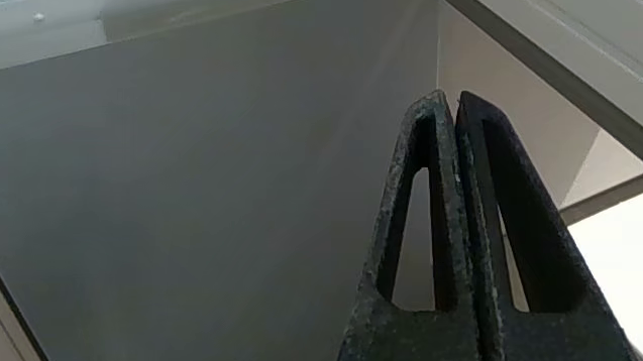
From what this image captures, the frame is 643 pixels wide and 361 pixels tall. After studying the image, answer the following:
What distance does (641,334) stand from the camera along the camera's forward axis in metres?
1.196

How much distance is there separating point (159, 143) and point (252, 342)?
16.03 inches

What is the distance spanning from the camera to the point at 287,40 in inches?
29.00

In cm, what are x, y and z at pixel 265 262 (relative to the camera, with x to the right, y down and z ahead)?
(-7.2, 11.2, 93.9)

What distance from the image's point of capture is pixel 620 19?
1.401ft

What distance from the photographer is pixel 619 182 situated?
135.5cm

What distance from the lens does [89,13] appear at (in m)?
0.698

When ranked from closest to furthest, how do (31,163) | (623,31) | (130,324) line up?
1. (623,31)
2. (31,163)
3. (130,324)

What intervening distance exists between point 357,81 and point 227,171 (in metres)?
0.193

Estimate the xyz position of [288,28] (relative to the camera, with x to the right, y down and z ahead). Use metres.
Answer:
(-0.034, -0.169, 0.727)

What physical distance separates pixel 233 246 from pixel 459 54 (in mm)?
423

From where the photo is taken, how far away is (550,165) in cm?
121.0

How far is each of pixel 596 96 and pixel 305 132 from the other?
16.40 inches

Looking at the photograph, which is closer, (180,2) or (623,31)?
(623,31)

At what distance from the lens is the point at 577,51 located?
48.0 cm

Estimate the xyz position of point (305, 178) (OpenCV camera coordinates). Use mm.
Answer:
(-17, -4, 871)

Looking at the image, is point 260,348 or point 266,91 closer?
point 266,91

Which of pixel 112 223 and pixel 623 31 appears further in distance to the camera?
pixel 112 223

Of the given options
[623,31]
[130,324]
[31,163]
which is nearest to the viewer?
[623,31]

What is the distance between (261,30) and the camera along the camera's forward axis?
2.351ft

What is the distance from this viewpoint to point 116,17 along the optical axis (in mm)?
699

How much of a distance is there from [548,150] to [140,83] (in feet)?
2.540

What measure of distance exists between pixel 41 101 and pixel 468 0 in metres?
0.427
